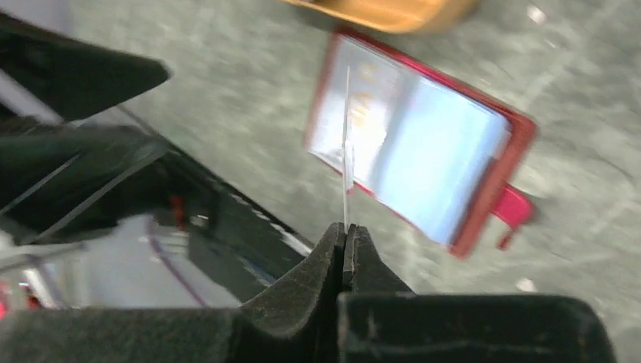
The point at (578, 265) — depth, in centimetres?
23.4 centimetres or so.
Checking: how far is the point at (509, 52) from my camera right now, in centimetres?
The depth is 23.6 centimetres.
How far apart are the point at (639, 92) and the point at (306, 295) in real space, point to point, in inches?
About 8.1 inches, straight-line.
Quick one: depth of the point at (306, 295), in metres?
It's roughly 0.085 metres from the lens.
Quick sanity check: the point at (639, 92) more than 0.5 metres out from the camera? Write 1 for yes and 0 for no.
0
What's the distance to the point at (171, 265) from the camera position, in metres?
Its depth is about 0.581 metres.
